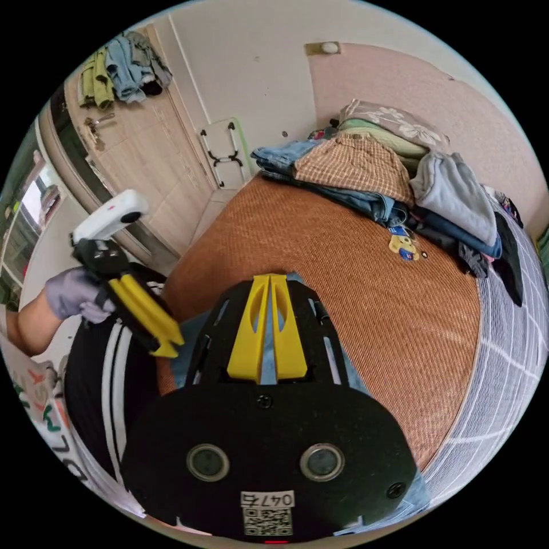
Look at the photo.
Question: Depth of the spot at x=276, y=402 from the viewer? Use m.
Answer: It's roughly 0.044 m from the lens.

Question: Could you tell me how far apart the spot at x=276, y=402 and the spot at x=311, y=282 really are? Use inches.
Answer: approx 8.6 in

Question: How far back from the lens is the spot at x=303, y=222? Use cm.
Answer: Looks like 30.9 cm.

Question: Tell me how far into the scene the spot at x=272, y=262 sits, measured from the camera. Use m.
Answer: 0.282 m or so.

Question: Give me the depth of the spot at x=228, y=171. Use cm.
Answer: I'd say 119.9 cm.

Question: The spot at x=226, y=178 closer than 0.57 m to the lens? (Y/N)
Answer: N.

